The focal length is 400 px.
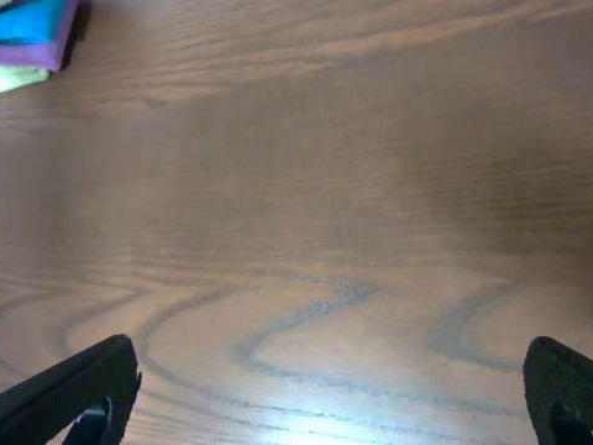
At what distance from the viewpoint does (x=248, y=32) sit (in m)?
0.371

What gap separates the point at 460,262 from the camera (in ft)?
0.781

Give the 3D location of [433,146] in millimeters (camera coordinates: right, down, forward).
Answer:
(93, -52, 265)

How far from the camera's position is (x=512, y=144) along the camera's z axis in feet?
0.798

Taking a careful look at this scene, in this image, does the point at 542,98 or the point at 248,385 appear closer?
the point at 542,98

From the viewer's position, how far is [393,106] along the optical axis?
287 millimetres

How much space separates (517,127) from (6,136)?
1.781ft

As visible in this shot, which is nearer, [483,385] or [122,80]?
[483,385]

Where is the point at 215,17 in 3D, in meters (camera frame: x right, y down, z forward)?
(-0.079, -0.201, 0.397)

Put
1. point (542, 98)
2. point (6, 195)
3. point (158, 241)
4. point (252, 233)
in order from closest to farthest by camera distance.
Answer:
point (542, 98) < point (252, 233) < point (158, 241) < point (6, 195)

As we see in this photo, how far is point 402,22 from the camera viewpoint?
303 mm

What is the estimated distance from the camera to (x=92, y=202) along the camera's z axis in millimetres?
397

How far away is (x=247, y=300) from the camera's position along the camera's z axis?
295 millimetres

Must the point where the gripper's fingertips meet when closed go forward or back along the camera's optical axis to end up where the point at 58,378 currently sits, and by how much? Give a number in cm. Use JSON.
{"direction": "back", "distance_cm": 2.0}

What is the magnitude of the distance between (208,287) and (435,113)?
0.210 meters

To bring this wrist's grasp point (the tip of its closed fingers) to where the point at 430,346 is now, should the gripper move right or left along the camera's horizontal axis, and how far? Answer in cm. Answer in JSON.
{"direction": "right", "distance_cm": 7.3}

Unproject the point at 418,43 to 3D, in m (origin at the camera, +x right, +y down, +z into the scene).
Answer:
(0.091, -0.133, 0.292)

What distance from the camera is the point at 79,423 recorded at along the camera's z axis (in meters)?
0.086

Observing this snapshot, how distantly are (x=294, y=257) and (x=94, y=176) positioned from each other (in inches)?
9.43

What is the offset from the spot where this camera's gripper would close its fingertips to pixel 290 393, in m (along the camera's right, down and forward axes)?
(-0.010, 0.077, 0.167)

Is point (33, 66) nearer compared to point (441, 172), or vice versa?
point (441, 172)

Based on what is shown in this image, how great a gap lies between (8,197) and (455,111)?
0.466 meters

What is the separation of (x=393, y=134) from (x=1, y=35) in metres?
0.441

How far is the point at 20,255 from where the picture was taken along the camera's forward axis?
420mm

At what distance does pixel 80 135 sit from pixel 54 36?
12.2 centimetres

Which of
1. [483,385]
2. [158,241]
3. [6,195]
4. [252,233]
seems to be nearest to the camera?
[483,385]

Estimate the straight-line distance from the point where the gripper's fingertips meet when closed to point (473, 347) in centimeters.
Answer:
16.4
